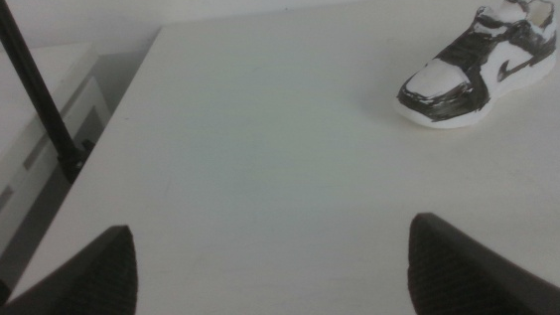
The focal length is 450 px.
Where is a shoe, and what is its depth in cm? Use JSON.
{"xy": [478, 65], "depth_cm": 34.9}
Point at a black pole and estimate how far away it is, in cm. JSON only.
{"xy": [25, 67], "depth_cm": 42.6}
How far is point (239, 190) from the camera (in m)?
0.35
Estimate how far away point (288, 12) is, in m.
0.62
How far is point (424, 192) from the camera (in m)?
0.31
